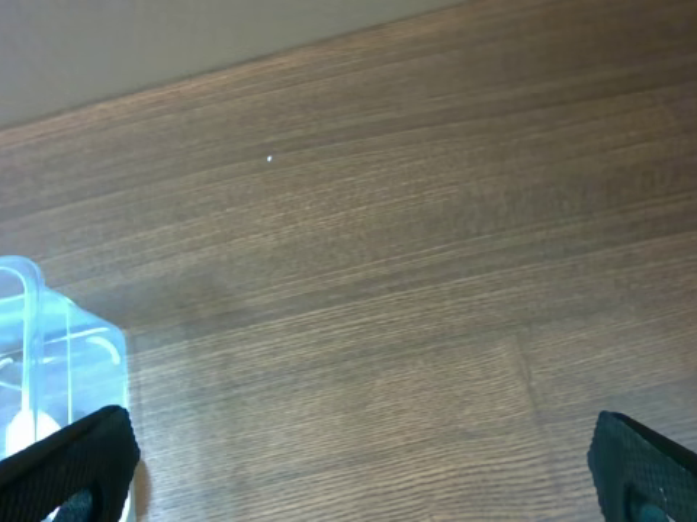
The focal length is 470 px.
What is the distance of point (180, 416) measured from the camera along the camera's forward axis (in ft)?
0.998

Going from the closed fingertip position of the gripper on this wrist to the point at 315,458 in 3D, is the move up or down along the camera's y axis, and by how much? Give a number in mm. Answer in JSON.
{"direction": "down", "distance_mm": 85}

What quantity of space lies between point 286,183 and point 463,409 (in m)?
0.204

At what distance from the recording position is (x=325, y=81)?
15.46 inches

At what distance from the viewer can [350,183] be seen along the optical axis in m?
0.354

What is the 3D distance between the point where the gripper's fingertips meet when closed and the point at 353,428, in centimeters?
20.6

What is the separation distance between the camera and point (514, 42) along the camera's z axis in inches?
15.18

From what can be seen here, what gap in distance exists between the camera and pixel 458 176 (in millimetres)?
346

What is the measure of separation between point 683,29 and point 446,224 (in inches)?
10.33

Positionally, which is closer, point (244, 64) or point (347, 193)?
point (347, 193)

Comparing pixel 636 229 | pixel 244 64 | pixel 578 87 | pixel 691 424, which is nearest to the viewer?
pixel 691 424

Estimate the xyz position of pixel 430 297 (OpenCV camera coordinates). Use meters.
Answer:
(0.055, 0.025, 0.314)

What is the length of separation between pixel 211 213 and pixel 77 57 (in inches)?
6.49

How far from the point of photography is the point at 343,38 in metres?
0.407

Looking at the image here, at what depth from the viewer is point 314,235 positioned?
341 mm

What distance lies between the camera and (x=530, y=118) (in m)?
0.357

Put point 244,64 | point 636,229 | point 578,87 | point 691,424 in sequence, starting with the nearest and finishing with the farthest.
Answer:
point 691,424 < point 636,229 < point 578,87 < point 244,64

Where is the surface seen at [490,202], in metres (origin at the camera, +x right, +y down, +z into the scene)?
(0.101, -0.042, 0.334)

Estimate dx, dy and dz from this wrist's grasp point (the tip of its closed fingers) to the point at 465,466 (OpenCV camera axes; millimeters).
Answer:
(66, 86, 179)

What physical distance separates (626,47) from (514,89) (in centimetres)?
10.0

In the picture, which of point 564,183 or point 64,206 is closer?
point 564,183

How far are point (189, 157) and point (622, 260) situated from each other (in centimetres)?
32.9

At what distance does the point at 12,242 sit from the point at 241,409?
23.2cm

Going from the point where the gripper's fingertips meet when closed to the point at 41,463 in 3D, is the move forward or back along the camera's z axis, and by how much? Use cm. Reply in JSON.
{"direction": "back", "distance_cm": 2.5}

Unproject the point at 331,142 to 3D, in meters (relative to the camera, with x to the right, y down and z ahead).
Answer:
(-0.013, -0.093, 0.370)

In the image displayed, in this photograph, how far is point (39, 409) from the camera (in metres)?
0.229

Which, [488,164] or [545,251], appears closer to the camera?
[545,251]
